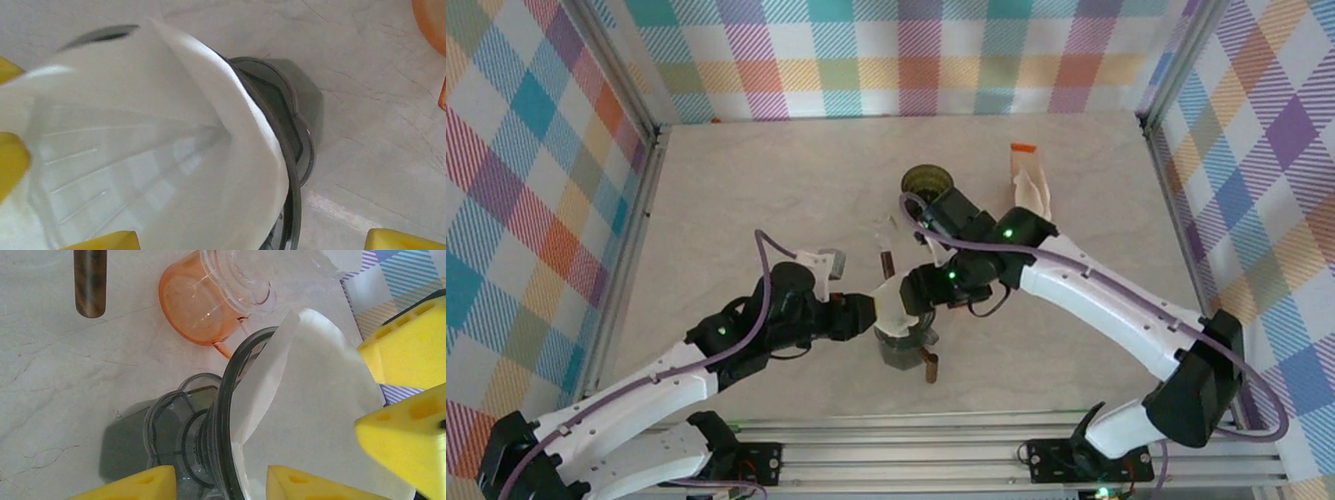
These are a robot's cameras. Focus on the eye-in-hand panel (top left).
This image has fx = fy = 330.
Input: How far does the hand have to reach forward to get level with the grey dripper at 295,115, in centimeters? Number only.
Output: 8.0
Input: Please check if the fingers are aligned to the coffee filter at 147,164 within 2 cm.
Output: No
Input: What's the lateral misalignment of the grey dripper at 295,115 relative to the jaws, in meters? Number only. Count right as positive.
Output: 0.023
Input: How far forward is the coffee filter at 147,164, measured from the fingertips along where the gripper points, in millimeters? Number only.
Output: 58
